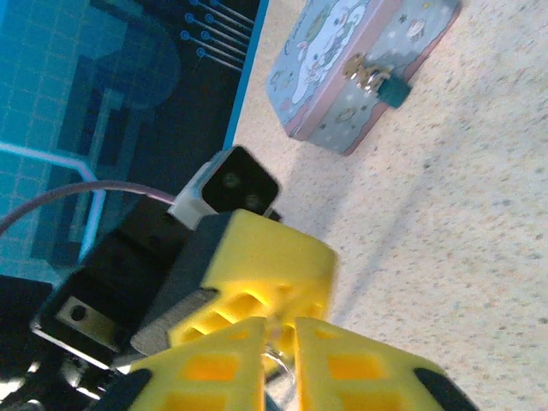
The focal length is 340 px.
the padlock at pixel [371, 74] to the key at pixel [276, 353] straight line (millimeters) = 261
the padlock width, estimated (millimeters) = 25
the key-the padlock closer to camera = key
